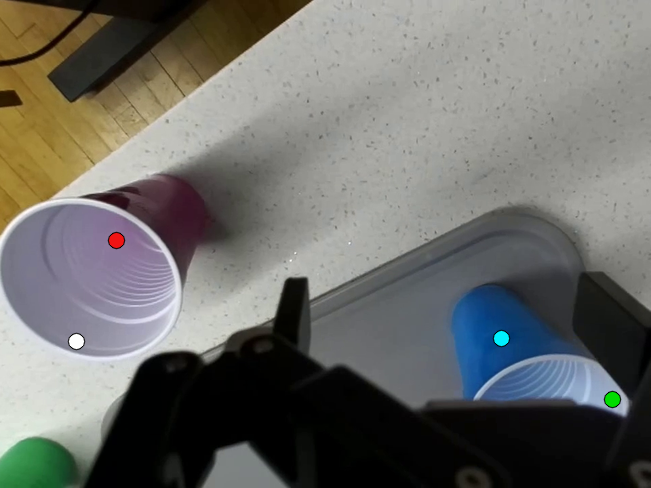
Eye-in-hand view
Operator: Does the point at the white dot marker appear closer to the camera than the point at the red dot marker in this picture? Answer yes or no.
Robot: Yes.
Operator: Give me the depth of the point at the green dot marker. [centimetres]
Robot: Around 30.2 cm.
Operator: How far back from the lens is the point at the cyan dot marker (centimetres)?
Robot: Depth: 30.0 cm.
